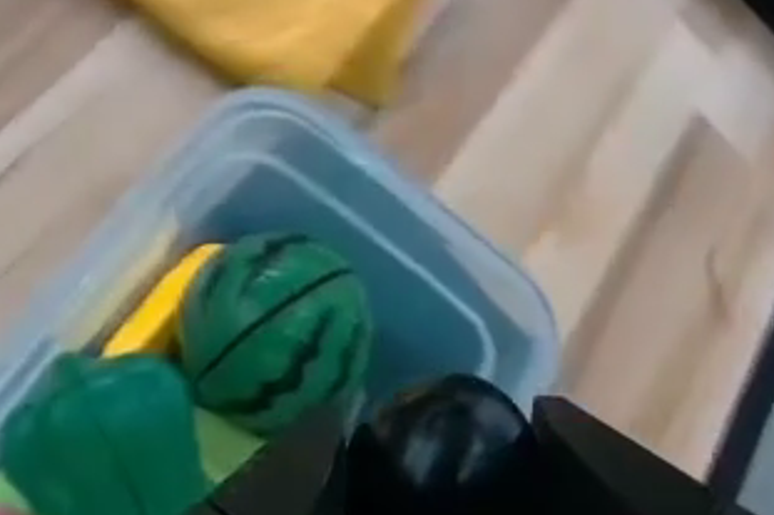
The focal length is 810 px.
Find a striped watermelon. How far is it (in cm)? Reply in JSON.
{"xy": [277, 322], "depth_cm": 23.0}
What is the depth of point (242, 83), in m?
0.31
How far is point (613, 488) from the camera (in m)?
0.08
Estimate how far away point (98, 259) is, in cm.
19.4
